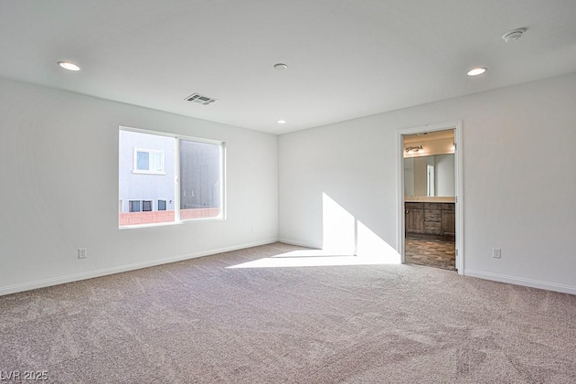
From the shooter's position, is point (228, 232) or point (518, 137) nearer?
point (518, 137)

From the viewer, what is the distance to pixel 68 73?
3.19 m

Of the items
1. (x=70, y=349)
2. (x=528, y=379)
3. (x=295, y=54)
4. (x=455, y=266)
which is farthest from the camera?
(x=455, y=266)

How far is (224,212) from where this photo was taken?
562 centimetres

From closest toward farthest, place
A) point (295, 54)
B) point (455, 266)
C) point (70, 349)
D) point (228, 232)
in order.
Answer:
1. point (70, 349)
2. point (295, 54)
3. point (455, 266)
4. point (228, 232)

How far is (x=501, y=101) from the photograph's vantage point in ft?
12.2

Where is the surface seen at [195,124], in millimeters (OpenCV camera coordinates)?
(-1665, -1206, 5156)

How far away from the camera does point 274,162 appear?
655 centimetres

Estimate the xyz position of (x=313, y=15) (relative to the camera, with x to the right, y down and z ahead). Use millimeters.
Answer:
(189, -1328, 2153)

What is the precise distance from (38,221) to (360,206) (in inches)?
184

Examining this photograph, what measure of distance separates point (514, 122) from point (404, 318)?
287 centimetres

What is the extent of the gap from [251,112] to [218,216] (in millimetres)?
2120

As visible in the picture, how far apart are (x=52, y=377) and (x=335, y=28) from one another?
125 inches

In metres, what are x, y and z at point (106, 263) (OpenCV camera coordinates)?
(-2.58, 1.02, 4.09)

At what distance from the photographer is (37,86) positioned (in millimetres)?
3533

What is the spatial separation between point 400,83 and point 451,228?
4253 millimetres

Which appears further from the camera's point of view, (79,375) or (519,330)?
(519,330)

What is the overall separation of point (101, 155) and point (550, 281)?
5985mm

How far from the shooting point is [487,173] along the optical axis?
3798 mm

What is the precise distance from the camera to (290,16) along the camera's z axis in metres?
2.17

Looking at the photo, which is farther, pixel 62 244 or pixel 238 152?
pixel 238 152

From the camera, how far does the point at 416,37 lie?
2475 mm

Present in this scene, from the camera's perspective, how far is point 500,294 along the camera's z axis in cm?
322
